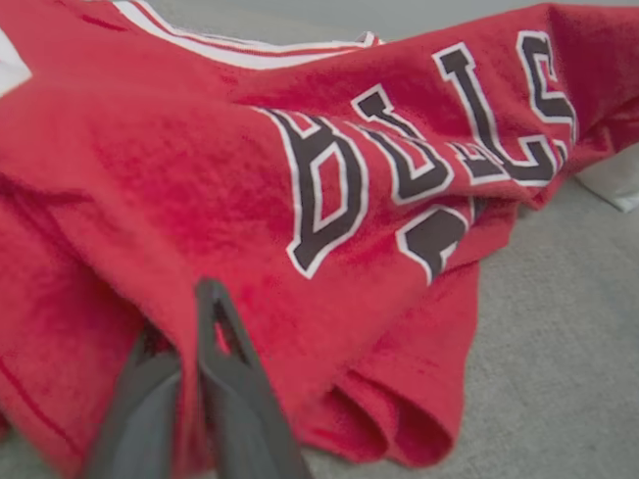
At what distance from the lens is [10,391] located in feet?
0.256

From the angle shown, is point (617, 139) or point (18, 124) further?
point (617, 139)

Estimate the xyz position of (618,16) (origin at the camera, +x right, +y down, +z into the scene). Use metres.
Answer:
(0.112, -0.085, 0.211)

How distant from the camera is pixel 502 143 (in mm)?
208

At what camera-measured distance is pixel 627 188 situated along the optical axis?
291mm

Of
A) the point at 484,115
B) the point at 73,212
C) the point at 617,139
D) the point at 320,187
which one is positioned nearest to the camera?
the point at 73,212

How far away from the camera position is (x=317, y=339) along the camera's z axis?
0.406 feet

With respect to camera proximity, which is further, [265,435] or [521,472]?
[521,472]

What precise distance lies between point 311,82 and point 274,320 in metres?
0.108

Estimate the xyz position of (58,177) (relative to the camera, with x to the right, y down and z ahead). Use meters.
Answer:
(-0.053, -0.013, 0.091)

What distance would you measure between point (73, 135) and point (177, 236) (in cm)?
3.6

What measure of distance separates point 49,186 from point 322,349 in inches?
2.93

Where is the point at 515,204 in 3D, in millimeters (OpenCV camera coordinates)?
(77, -14, 218)

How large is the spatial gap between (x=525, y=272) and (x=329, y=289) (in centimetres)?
10.3

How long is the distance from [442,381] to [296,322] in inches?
1.81

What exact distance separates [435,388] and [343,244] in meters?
0.048

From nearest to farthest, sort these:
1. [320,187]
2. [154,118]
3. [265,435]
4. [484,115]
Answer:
[265,435] → [154,118] → [320,187] → [484,115]

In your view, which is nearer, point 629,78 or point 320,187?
point 320,187

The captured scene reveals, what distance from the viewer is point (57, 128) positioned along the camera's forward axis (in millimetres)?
99

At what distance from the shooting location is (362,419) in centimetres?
12.8

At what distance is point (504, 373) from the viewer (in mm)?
167

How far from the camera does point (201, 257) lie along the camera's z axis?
0.404ft

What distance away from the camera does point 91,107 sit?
0.356ft
